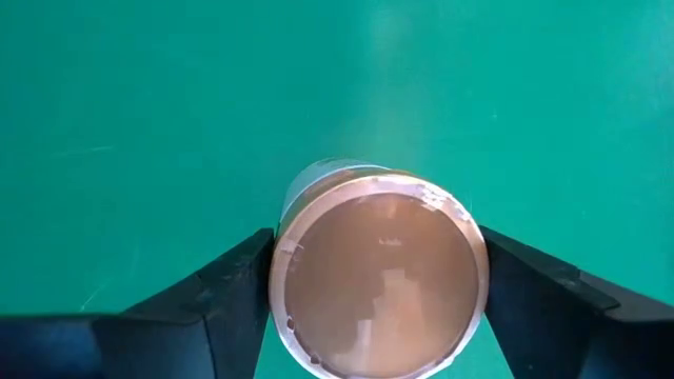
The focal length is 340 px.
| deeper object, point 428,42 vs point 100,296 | point 428,42 |
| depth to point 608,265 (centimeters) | 20.9 |
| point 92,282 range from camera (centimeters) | 19.0 |
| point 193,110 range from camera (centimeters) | 21.5 |
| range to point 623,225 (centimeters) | 21.5 |
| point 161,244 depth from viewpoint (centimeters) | 19.6 |
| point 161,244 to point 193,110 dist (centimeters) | 8.5 |
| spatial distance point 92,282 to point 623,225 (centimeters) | 32.3 |
